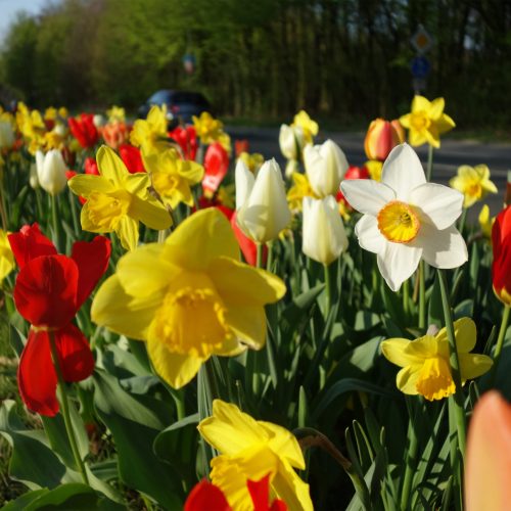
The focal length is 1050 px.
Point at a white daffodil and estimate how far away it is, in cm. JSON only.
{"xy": [407, 218], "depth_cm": 68.7}
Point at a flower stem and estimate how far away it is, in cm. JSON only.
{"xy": [454, 365], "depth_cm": 67.3}
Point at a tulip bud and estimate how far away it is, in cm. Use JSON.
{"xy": [261, 201], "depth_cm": 76.3}
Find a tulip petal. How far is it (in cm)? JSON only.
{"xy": [38, 375], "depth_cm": 69.3}
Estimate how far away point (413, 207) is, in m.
0.680
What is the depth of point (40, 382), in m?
0.694
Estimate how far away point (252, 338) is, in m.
0.551
